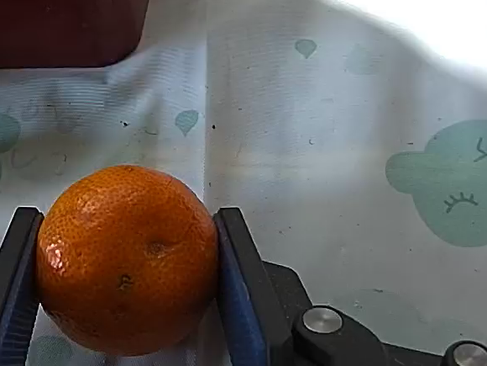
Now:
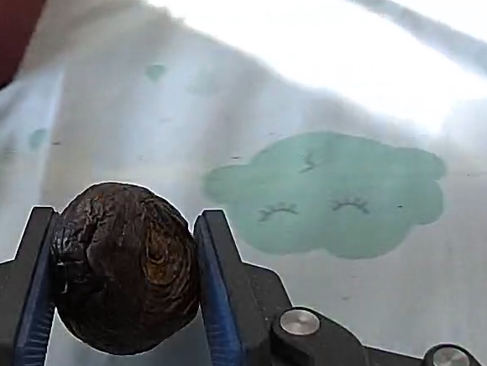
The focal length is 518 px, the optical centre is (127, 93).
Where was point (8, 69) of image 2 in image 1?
[133, 36]
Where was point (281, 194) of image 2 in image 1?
[461, 184]
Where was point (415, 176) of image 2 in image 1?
out of view
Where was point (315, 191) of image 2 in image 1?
out of view
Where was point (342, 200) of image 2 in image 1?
out of view
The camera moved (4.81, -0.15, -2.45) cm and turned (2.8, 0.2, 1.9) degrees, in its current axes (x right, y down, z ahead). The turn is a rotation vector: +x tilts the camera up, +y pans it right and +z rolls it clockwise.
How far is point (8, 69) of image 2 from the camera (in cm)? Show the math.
In image 1: (133, 36)
Lens distortion: small
Corrected for the turn = (133, 36) rotated by (-2.8, -0.2, -1.9) degrees = (130, 61)
Disparity in x = 130 − 8 = 122 px
Pixels from centre = 130 − 127 = 3 px
Depth = (focal length × move right − pixels from centre × move ahead) ÷ disparity = (518 × 4.81 − 3 × (-2.45)) ÷ 122 = (2491.58 − (-7.35)) ÷ 122 = 2498.93 ÷ 122 = 20.5 cm
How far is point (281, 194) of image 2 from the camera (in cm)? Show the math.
In image 1: (461, 184)
Lens distortion: too large to triangulate
Estimated depth ≈ 14.4 cm
